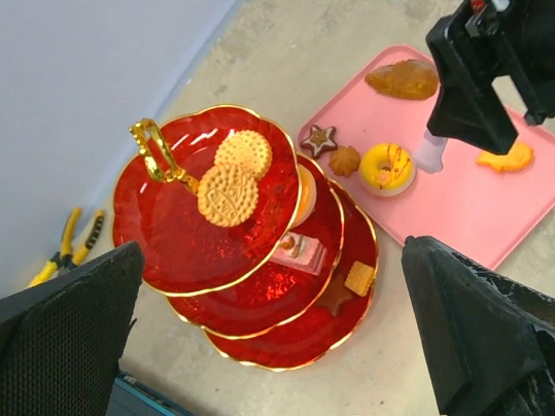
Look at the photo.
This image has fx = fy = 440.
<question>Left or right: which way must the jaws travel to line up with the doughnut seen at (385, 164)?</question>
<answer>right</answer>
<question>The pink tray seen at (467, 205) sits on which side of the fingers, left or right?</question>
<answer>right</answer>
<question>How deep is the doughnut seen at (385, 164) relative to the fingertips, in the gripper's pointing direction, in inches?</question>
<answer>approximately 11.9 in</answer>
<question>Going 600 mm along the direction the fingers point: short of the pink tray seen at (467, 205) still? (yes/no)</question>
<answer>no</answer>
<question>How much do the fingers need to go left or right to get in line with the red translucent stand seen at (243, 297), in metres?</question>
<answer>0.049 m to the left</answer>
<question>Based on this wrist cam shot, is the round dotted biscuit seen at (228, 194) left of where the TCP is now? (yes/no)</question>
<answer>yes</answer>
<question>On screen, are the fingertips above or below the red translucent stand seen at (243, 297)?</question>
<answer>above</answer>
